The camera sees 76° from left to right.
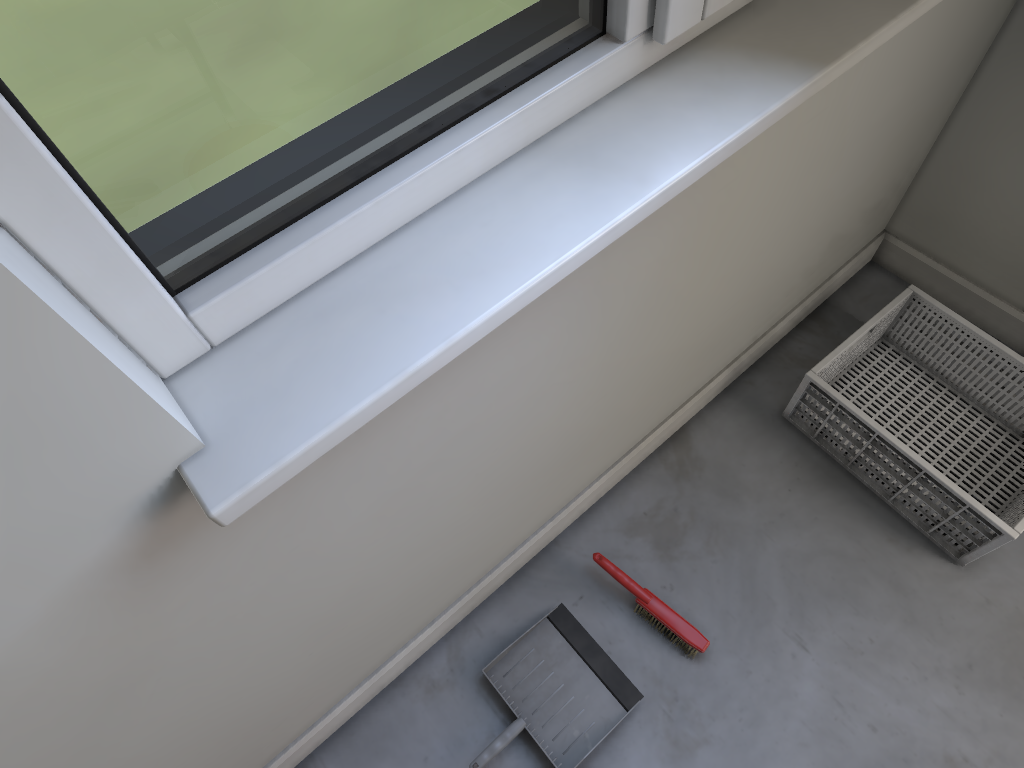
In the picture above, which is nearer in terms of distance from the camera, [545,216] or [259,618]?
[545,216]

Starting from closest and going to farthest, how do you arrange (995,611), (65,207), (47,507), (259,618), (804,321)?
(65,207) → (47,507) → (259,618) → (995,611) → (804,321)

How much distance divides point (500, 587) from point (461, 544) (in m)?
0.351

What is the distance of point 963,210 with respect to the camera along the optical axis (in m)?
1.544

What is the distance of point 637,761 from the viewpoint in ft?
4.112

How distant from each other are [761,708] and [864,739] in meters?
0.189

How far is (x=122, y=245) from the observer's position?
0.481 meters

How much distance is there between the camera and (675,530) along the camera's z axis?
1.474 meters

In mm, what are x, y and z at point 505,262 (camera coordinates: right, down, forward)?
(-6, -116, 628)

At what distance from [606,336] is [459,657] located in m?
0.799

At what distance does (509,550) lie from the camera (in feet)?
4.458

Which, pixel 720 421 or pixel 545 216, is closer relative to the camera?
pixel 545 216

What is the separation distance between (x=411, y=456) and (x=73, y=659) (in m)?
0.386

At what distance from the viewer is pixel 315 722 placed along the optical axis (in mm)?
1239

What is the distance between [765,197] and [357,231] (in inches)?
27.31

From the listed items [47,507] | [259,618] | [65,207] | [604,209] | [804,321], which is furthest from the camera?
[804,321]

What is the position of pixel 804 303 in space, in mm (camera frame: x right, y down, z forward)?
(732, -202, 1643)

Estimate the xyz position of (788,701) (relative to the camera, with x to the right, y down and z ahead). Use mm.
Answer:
(542, 622, 1285)

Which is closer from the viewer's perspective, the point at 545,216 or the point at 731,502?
the point at 545,216

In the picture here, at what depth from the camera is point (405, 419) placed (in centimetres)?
73.9

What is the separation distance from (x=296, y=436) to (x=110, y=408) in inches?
5.39

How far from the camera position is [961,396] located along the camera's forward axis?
1.576 metres

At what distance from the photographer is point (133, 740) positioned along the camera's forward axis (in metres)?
0.805
